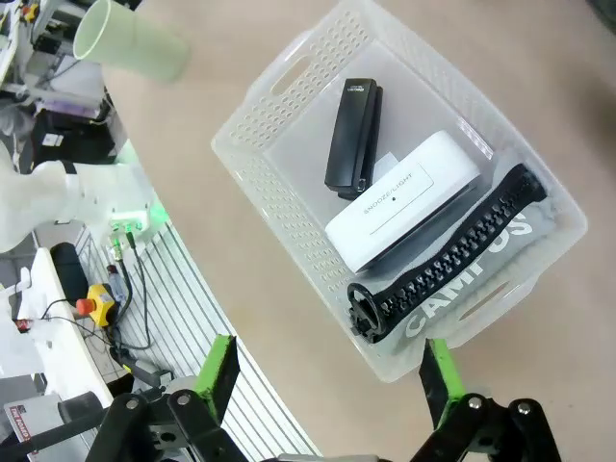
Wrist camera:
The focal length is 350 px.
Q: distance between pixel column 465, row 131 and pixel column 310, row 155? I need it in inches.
around 5.8 in
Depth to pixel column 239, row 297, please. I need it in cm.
around 40.1 cm
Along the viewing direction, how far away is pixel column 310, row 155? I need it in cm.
around 33.2 cm
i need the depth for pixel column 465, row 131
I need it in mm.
around 267 mm
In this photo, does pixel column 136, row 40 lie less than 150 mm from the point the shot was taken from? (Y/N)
N
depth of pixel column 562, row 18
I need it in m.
around 0.202 m
